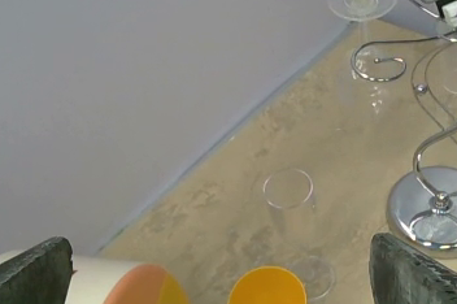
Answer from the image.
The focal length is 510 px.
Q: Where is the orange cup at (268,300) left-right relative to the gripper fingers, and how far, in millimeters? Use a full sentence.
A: The arm's lateral step to align the jaws with the orange cup at (268,300) is 33 mm right.
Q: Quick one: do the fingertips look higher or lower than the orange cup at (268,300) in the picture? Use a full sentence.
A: In the picture, the fingertips appear higher than the orange cup at (268,300).
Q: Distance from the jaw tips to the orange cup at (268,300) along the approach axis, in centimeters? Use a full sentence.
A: Measured along the approach axis, the fingertips are short of the orange cup at (268,300) by 18.3 cm.
